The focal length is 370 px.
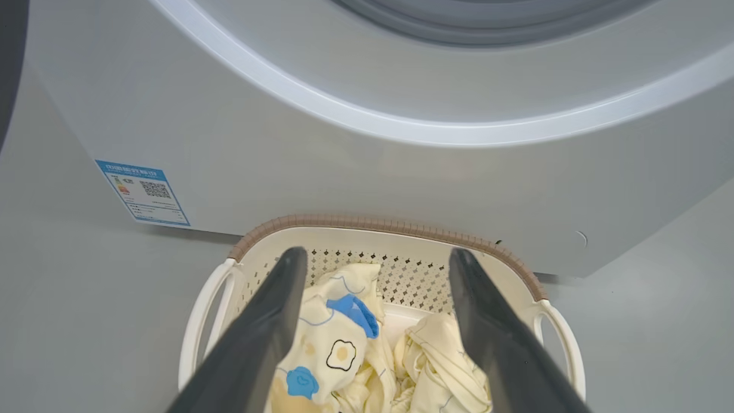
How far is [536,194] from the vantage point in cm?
35.0

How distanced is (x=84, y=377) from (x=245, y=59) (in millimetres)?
359

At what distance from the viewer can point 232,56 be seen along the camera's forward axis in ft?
0.850

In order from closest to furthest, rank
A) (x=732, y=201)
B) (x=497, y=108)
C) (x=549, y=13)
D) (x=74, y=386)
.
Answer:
(x=549, y=13) < (x=497, y=108) < (x=74, y=386) < (x=732, y=201)

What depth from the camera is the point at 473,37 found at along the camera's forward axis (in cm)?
24.5

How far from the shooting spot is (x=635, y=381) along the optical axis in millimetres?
446

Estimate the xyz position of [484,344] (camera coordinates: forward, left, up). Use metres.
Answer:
(0.081, -0.026, -0.031)

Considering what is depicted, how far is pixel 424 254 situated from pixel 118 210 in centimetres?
39.9

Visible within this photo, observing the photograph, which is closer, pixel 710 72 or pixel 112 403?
pixel 710 72

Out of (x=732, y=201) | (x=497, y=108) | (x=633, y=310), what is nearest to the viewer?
(x=497, y=108)

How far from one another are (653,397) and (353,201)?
441 mm

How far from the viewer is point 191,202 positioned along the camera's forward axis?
402 millimetres

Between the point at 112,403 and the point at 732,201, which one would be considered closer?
the point at 112,403

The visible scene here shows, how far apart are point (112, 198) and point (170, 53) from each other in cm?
32.8

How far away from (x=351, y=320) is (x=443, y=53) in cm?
22.2

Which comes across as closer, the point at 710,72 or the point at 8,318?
the point at 710,72

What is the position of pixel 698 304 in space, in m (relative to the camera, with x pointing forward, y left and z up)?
(0.528, -0.494, -0.147)

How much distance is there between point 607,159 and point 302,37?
26.2 centimetres

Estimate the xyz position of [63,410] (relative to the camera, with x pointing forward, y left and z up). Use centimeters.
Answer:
(35.4, 29.4, -19.7)

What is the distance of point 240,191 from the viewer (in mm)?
379

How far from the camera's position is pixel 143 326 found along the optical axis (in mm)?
408

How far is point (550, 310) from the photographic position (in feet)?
1.033

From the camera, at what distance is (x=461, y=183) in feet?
1.130
